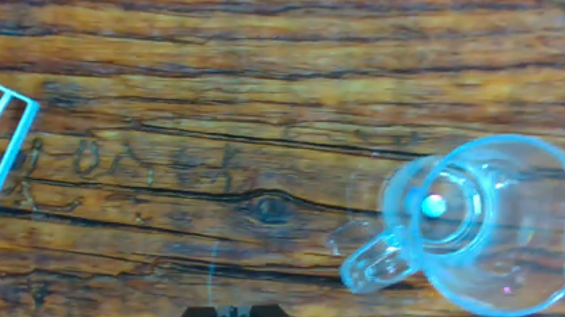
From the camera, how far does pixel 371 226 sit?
0.446 metres

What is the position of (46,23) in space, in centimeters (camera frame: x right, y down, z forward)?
(-17.3, -9.9, 43.9)

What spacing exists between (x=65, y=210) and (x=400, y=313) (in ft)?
0.832

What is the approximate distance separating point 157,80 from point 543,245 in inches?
11.75

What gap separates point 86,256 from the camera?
1.441ft

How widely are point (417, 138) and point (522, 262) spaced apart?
0.369 feet

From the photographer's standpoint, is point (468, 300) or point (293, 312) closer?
point (468, 300)

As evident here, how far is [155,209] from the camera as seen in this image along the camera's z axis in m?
0.441

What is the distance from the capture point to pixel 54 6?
439mm

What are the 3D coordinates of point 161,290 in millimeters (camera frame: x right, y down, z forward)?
(-88, 96, 441)

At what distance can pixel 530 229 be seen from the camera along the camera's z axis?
1.467ft

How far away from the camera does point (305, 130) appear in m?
0.445

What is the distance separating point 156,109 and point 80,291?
0.145 metres

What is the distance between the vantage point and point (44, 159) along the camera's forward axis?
0.439 m

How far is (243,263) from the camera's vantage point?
44.3cm

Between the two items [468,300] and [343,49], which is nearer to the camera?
[468,300]

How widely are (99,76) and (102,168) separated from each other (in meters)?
0.068

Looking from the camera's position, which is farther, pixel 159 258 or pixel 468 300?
pixel 159 258

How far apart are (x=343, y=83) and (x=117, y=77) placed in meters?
0.165

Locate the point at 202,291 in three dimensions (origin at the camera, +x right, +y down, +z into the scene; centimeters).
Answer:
(-5.8, 9.7, 44.2)

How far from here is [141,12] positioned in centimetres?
44.1
